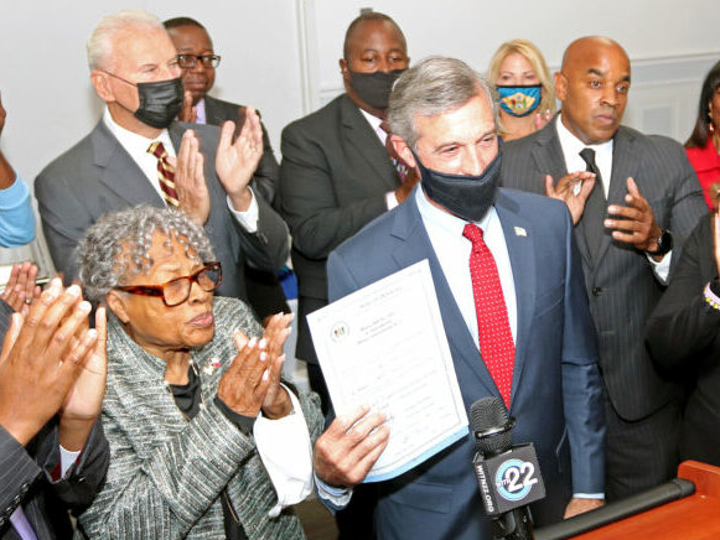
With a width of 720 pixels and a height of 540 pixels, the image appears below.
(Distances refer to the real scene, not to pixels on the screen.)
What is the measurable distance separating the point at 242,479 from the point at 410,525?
0.41 m

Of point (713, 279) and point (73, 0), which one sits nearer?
point (713, 279)

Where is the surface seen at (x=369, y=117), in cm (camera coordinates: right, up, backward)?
(4, 60, -362)

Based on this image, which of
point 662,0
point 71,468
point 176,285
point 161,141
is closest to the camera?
point 71,468

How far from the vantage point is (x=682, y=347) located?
96.4 inches

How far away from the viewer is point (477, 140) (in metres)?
2.12

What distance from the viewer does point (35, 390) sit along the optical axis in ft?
4.75

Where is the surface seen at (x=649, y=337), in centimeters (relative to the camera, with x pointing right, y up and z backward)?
(81, -19, -254)

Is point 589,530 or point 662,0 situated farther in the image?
point 662,0

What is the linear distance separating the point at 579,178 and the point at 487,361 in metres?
0.98

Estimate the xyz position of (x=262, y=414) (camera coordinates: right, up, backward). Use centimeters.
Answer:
(-21, -32, -202)

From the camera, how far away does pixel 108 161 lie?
3.02m

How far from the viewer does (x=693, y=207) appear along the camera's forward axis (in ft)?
9.86

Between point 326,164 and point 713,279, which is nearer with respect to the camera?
point 713,279

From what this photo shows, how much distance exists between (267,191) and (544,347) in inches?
74.6

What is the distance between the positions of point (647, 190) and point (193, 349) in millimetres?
1598

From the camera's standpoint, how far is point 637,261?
9.68ft

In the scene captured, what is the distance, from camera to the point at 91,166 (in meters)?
3.00

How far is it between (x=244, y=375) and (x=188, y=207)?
1.17 m

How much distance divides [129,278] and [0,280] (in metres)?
0.97

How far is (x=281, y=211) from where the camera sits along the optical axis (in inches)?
144

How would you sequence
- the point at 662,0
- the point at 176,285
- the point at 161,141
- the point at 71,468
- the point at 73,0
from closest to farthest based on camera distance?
the point at 71,468
the point at 176,285
the point at 161,141
the point at 73,0
the point at 662,0

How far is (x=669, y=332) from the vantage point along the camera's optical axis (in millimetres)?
2463
